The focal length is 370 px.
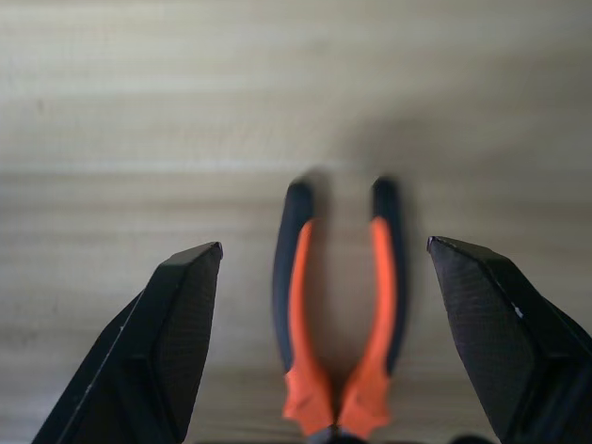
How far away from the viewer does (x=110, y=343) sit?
0.063 m

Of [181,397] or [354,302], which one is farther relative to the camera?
[354,302]

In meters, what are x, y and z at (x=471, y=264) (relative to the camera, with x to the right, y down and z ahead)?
(0.038, 0.009, 0.081)

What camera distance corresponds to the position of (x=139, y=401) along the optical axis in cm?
6.3

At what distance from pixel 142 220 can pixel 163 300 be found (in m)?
0.123

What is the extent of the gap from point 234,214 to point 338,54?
89 mm

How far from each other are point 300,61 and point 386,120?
0.162 feet

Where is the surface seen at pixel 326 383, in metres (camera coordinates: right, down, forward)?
(0.013, 0.070, 0.160)

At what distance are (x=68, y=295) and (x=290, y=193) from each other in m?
0.125

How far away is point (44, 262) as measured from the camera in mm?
188

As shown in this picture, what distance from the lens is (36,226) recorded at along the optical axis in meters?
0.188

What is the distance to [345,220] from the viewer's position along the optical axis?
0.551 feet

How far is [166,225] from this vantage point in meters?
0.179

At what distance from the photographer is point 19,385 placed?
7.55 inches

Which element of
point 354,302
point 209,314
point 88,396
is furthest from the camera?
point 354,302

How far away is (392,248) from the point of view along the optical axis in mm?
158

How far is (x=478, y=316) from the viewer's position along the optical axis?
7.8 cm

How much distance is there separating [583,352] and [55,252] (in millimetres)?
212

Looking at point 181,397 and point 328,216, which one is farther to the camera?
point 328,216

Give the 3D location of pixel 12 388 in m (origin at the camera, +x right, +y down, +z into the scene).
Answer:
(-0.149, 0.088, 0.192)

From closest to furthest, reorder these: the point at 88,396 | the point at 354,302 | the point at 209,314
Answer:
the point at 88,396 → the point at 209,314 → the point at 354,302

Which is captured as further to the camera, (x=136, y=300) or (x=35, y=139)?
(x=35, y=139)

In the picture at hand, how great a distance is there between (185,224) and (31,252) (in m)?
0.086
